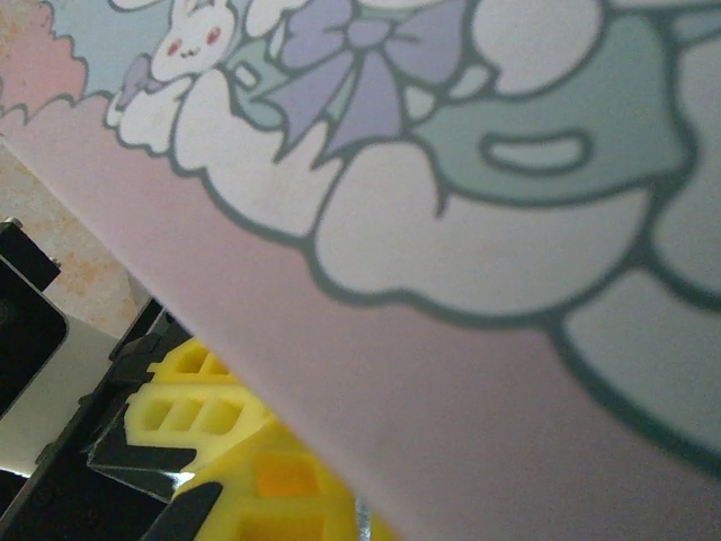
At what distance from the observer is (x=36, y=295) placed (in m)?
0.136

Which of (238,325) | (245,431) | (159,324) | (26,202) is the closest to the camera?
(238,325)

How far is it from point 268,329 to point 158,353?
0.114 m

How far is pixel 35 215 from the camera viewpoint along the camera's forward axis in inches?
21.37

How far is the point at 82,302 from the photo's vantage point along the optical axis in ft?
1.941

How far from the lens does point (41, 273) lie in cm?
14.2

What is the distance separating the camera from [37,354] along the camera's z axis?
139 millimetres

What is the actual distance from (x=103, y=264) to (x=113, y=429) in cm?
55.8

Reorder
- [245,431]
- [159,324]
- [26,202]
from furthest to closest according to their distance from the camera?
[26,202] → [159,324] → [245,431]

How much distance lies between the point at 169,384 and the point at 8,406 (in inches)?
2.05

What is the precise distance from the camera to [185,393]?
0.419 feet

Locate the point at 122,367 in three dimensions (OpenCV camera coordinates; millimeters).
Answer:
(-82, 34, 147)

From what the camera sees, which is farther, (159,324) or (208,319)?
(159,324)

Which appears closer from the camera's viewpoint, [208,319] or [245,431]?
[208,319]

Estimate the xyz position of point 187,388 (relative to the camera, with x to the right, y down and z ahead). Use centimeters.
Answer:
(-5.2, 3.6, 12.9)

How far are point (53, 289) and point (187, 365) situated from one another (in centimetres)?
54.9

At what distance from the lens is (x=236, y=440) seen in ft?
0.366

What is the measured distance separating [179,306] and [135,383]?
104 millimetres

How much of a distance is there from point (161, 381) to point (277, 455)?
0.083 metres

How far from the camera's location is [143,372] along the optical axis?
0.461 ft

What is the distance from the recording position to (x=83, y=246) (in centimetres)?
58.4

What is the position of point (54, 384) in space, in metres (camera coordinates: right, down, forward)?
(-0.103, 0.039, 0.145)

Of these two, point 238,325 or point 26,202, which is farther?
point 26,202
